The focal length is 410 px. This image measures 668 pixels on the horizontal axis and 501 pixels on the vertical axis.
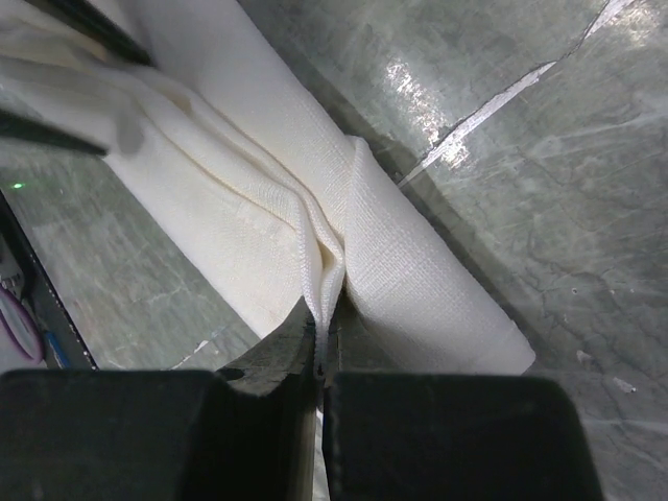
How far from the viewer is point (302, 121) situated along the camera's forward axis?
13.5 cm

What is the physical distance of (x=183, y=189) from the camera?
172mm

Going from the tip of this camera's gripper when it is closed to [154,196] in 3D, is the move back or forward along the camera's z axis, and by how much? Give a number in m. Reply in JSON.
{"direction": "forward", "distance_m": 0.035}

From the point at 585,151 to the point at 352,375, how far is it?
0.297ft

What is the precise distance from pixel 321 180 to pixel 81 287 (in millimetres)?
277

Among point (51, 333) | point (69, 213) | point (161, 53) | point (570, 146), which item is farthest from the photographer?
point (51, 333)

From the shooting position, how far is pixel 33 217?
0.339 m

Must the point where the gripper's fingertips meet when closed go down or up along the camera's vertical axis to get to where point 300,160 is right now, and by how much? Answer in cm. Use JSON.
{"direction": "up", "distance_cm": 4.8}

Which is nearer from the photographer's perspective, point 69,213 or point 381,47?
point 381,47

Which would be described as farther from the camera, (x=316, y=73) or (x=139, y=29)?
(x=139, y=29)

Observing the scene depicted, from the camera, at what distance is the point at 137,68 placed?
0.168 metres

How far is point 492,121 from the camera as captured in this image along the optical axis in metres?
0.106

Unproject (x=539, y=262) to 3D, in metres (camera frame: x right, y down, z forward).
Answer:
(0.053, 0.004, 0.110)

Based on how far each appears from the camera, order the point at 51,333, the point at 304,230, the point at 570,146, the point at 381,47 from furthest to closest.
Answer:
the point at 51,333 → the point at 304,230 → the point at 381,47 → the point at 570,146

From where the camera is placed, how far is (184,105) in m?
0.161

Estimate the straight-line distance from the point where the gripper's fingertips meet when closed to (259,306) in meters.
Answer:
0.032

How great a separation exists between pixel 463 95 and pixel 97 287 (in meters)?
0.296

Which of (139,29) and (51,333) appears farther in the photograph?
(51,333)

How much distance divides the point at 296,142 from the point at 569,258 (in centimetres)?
8.9

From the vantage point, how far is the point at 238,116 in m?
0.150

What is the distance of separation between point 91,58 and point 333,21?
11.5cm

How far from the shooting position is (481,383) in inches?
1.29

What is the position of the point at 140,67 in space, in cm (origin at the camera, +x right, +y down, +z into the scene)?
(-8.3, -7.5, 16.8)

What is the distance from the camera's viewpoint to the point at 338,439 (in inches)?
1.19

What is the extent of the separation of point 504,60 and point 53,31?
18.2cm

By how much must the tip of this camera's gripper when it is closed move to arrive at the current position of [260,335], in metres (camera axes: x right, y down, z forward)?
(-0.028, 0.017, 0.019)

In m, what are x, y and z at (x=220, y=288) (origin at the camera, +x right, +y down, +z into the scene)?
(-0.052, 0.017, 0.175)
